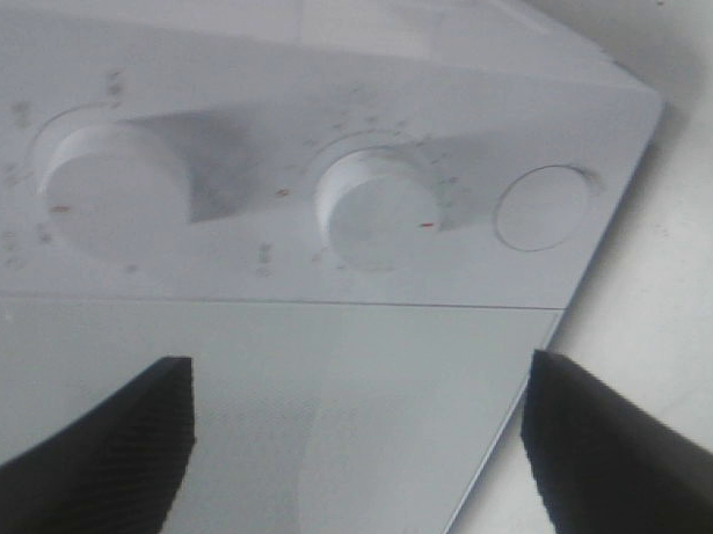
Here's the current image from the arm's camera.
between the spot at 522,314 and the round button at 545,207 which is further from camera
The spot at 522,314.
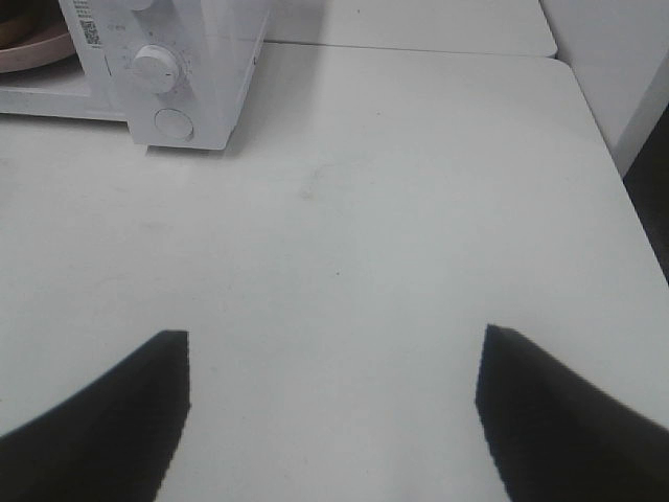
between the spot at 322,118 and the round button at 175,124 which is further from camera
The spot at 322,118.
